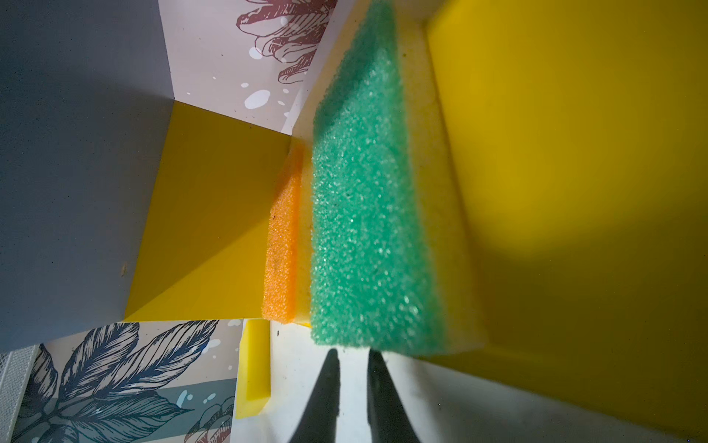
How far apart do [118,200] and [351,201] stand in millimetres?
175

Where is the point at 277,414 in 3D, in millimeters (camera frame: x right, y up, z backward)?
(-75, -181, -244)

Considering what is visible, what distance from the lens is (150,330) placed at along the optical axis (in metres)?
0.525

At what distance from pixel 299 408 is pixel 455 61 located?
0.236 metres

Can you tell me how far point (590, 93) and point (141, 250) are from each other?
0.287m

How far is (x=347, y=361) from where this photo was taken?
0.467 ft

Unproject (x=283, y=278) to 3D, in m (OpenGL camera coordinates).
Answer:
(-0.045, -0.037, -0.160)

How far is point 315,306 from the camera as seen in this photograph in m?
0.105

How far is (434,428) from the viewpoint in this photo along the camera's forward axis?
85mm

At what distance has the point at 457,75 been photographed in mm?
82

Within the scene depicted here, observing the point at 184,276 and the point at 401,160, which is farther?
the point at 184,276

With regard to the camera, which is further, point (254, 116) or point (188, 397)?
point (188, 397)

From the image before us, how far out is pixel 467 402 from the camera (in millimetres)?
76

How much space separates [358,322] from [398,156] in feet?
0.157

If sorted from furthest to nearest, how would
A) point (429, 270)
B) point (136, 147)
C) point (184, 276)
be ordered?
point (184, 276)
point (136, 147)
point (429, 270)

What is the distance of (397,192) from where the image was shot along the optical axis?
2.71 inches

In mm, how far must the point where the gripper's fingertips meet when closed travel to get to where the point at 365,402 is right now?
45

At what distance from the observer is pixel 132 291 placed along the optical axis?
20.5 centimetres

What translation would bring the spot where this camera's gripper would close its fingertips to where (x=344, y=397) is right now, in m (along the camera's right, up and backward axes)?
(-0.004, -0.044, -0.046)

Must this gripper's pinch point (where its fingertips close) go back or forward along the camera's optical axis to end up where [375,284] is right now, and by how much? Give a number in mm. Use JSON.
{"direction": "back", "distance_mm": 23}

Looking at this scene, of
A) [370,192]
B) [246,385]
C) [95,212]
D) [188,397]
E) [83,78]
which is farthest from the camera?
[188,397]

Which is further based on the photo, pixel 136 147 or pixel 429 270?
pixel 136 147

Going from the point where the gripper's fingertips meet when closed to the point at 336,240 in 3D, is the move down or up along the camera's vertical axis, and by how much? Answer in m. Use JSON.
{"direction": "up", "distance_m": 0.042}

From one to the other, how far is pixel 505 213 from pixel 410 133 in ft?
0.107

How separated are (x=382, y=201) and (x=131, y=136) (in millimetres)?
198

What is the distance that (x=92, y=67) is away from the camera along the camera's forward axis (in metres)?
0.123

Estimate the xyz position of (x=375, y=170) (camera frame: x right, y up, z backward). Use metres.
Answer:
(0.007, 0.014, -0.079)
